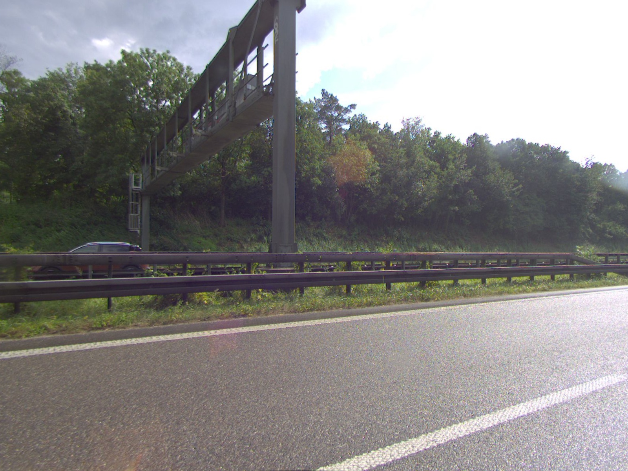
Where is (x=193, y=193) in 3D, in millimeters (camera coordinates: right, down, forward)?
(-11952, -4005, 37919)

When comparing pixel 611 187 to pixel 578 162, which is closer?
pixel 578 162

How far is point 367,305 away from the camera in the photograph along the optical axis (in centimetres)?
872

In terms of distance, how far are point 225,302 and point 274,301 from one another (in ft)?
3.24

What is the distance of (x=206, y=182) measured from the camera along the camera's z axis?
37876mm

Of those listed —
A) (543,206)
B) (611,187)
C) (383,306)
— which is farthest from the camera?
(611,187)

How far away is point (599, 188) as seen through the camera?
265 feet

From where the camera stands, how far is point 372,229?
46.1m

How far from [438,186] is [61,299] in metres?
54.6

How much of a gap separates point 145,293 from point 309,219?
115 ft

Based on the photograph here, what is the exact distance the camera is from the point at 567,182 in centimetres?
6419

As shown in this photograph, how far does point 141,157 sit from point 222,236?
9.43 meters

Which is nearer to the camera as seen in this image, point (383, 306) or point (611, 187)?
point (383, 306)

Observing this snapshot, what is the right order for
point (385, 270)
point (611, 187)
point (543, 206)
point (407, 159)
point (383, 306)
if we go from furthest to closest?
point (611, 187) → point (543, 206) → point (407, 159) → point (385, 270) → point (383, 306)

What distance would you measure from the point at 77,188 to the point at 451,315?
33832 mm

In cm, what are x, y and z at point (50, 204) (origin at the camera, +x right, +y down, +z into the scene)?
(-2180, -245, 3147)

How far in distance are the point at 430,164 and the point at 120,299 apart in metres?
55.0

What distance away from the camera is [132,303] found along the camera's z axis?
698 cm

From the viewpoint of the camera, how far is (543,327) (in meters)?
6.58

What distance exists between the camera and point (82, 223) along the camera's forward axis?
29542mm

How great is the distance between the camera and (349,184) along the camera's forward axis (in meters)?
49.3

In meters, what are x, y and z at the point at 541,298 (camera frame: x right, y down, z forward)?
(5.87, 1.55, 10.11)

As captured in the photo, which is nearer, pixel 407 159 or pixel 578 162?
pixel 407 159
